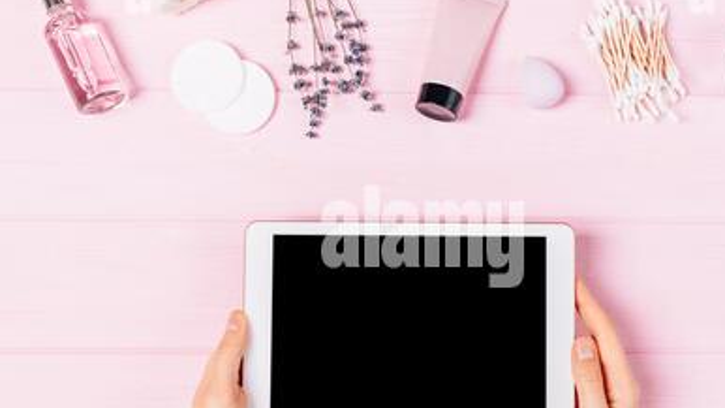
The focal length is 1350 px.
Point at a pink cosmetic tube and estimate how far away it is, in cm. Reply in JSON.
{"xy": [457, 47], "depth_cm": 102.3}
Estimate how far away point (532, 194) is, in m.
1.035
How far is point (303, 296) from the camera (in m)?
0.997
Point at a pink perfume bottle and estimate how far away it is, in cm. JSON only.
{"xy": [81, 53], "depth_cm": 102.0}
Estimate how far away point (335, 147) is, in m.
1.035
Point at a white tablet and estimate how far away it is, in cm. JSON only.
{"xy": [410, 339], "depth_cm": 99.6}
